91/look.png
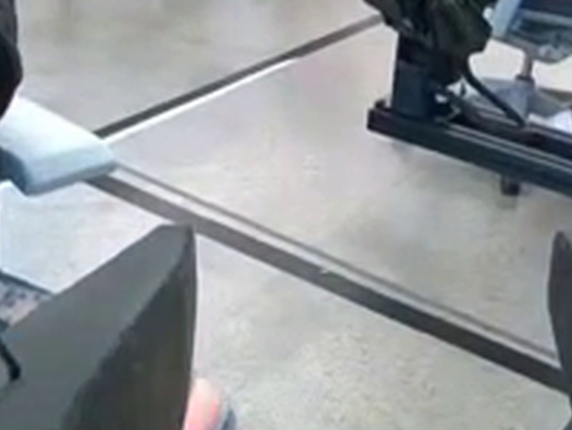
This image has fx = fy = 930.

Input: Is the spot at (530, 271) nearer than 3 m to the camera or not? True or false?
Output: True
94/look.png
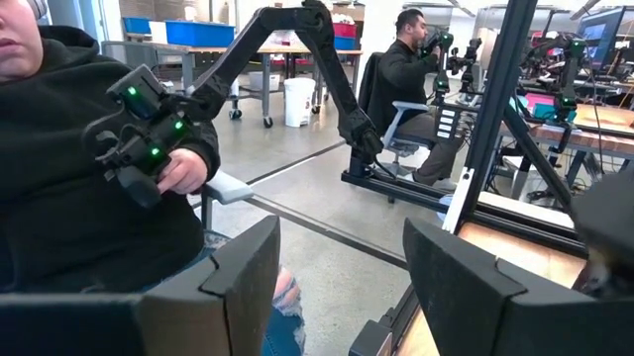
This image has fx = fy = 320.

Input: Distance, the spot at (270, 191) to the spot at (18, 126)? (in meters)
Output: 2.2
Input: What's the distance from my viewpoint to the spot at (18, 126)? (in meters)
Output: 0.4
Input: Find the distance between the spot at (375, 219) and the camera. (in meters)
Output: 2.3
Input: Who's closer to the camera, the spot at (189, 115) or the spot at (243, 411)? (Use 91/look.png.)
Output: spot at (243, 411)
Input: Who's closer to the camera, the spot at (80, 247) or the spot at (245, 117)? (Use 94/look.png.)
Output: spot at (80, 247)
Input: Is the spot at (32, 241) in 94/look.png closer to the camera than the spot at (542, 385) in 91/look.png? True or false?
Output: True
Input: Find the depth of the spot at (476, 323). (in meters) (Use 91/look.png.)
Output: 2.0
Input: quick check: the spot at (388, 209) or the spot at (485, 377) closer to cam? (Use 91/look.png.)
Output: spot at (485, 377)
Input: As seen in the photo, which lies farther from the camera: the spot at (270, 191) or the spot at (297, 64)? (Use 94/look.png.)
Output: spot at (297, 64)
